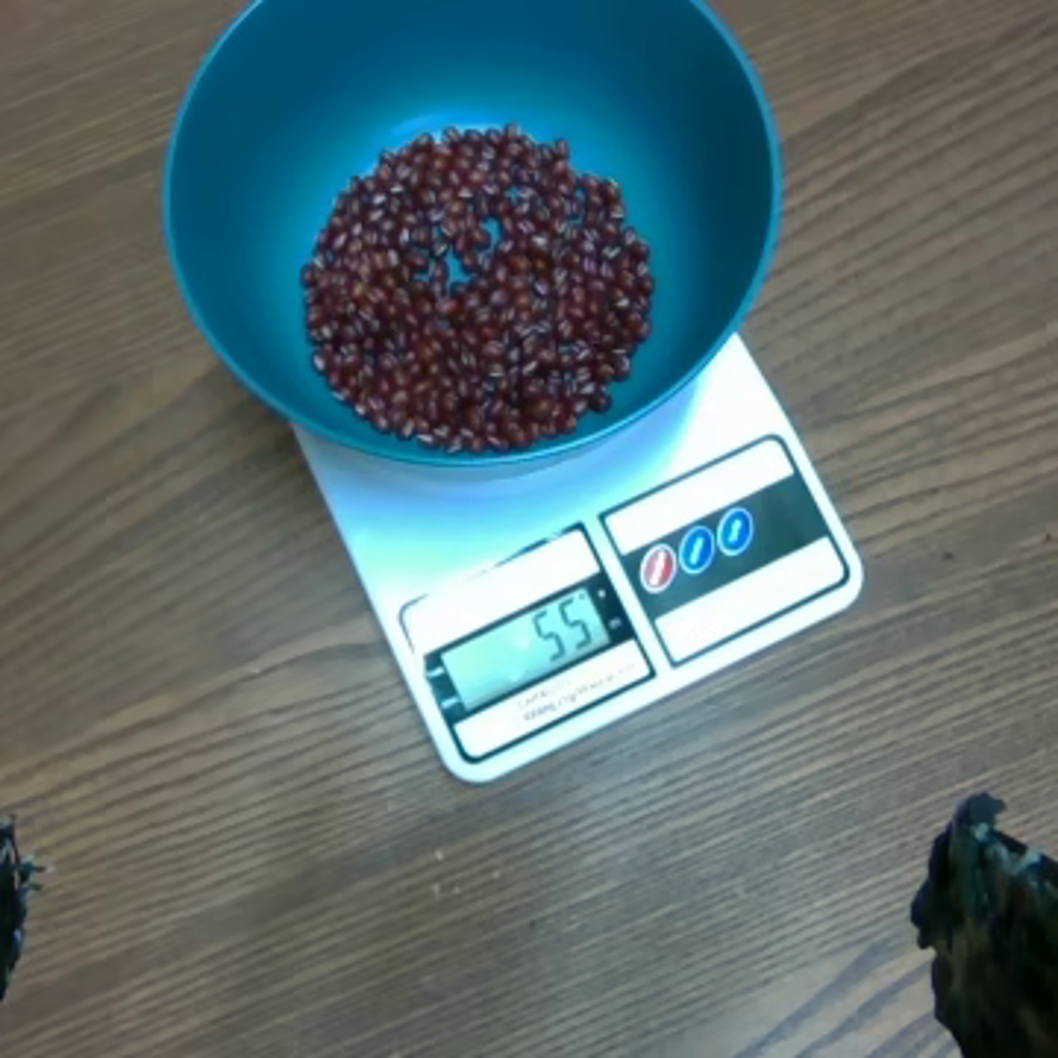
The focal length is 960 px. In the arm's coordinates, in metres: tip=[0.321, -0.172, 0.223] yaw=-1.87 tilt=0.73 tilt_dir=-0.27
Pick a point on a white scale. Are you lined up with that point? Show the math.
White scale: pixel (583, 577)
Going straight down, the gripper lands at: (497, 820)
Error right in the image ≈ 0.027 m
Error up in the image ≈ 0.078 m
Image right, in the arm's axes = (cos(yaw), sin(yaw)) = (cos(-1.87), sin(-1.87)) = (-0.295, -0.956)
Image up, in the arm's axes = (-sin(yaw), cos(yaw)) = (0.956, -0.295)
Move = error right × image right + error up × image up = 0.027 × (-0.295, -0.956) + 0.078 × (0.956, -0.295) = (0.067, -0.049) m
Target = tip + move = (0.321, -0.172) + (0.067, -0.049) = (0.388, -0.221) m
Length of the move = √(0.067² + (-0.049)²) = 0.083 m
Lined up (within 0.02 m)? 0.083 ≥ 0.02, so no
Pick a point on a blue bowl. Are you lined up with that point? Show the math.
Blue bowl: pixel (336, 74)
Going straight down, the gripper lands at: (497, 820)
Error right in the image ≈ -0.053 m
Error up in the image ≈ 0.230 m
Image right, in the arm's axes = (cos(yaw), sin(yaw)) = (cos(-1.87), sin(-1.87)) = (-0.295, -0.956)
Image up, in the arm's axes = (-sin(yaw), cos(yaw)) = (0.956, -0.295)
Move = error right × image right + error up × image up = -0.053 × (-0.295, -0.956) + 0.230 × (0.956, -0.295) = (0.236, -0.017) m
Target = tip + move = (0.321, -0.172) + (0.236, -0.017) = (0.557, -0.189) m
Length of the move = √(0.236² + (-0.017)²) = 0.237 m
Lined up (within 0.02 m)? 0.237 ≥ 0.02, so no
